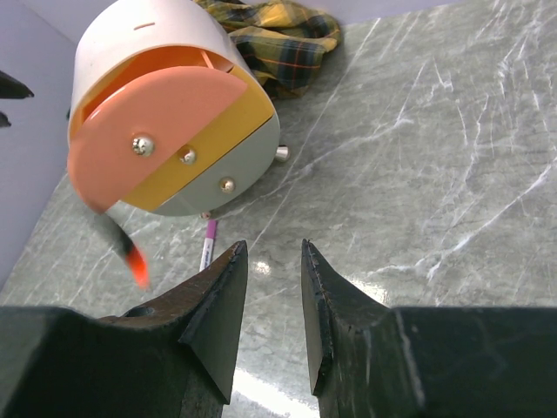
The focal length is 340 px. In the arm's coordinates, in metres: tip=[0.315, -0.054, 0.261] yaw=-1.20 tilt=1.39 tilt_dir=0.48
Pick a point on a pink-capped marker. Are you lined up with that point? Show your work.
Pink-capped marker: pixel (211, 225)
Going straight down, the gripper lands at: (402, 328)
Gap right in the image ≈ -0.261 m
Gap up in the image ≈ 0.166 m
Image right, in the arm's axes = (cos(yaw), sin(yaw)) = (cos(-1.20), sin(-1.20)) = (0.362, -0.932)
Image up, in the arm's axes = (-sin(yaw), cos(yaw)) = (0.932, 0.362)
Move = gap right × image right + gap up × image up = -0.261 × (0.362, -0.932) + 0.166 × (0.932, 0.362) = (0.060, 0.303) m
Target = tip + move = (0.315, -0.054) + (0.060, 0.303) = (0.375, 0.249) m
Length of the move = √(0.060² + 0.303²) = 0.309 m
Lined up (within 0.02 m)? 0.309 ≥ 0.02, so no
